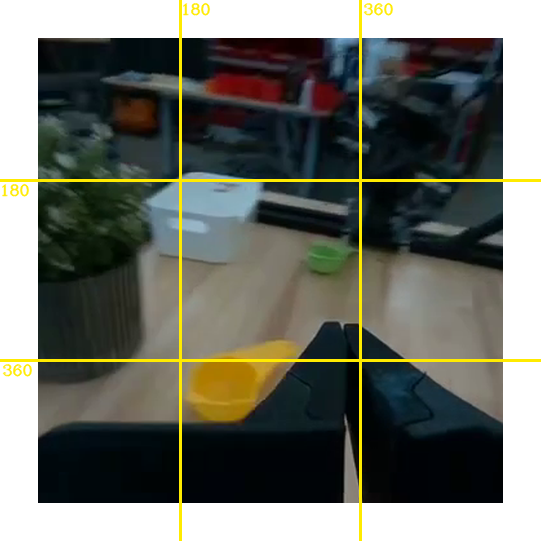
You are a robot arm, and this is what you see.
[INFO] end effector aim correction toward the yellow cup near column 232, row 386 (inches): 3.4 to the left / 7.2 down
